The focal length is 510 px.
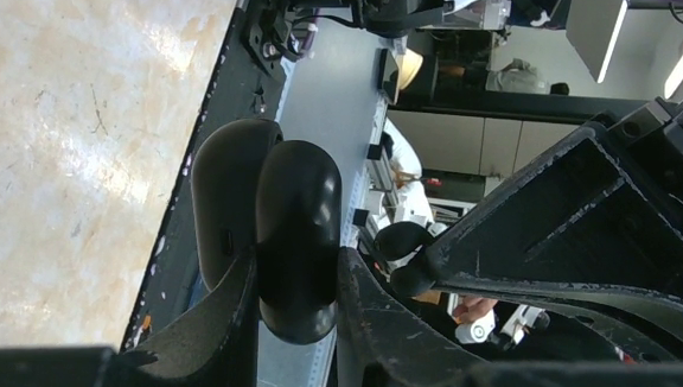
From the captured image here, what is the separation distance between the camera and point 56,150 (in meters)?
0.26

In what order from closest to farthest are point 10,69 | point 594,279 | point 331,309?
point 331,309 < point 594,279 < point 10,69

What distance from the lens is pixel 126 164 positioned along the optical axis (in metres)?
0.32

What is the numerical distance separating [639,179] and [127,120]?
272 millimetres

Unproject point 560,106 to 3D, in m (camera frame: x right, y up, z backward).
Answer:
(1.736, 0.695, -4.222)

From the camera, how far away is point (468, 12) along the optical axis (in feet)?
3.44

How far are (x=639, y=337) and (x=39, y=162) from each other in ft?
0.94

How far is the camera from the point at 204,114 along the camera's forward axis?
0.40m

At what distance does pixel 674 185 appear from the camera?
0.667 ft

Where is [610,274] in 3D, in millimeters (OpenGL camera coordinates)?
(98, -30, -195)

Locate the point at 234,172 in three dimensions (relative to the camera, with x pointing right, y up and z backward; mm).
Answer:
(-30, 6, -140)

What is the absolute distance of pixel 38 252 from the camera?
0.843ft

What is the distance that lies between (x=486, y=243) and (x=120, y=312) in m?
0.25

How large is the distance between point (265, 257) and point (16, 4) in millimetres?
190

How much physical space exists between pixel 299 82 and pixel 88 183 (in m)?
0.32

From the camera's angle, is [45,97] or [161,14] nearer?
[45,97]

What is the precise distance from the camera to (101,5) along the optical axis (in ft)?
0.91

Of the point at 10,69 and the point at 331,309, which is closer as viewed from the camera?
the point at 331,309

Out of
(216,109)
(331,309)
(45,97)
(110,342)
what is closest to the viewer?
(331,309)

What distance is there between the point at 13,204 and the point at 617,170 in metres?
0.27

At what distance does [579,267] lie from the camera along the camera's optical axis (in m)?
0.19

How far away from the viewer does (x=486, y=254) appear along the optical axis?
186mm

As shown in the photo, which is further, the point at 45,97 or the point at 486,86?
the point at 486,86
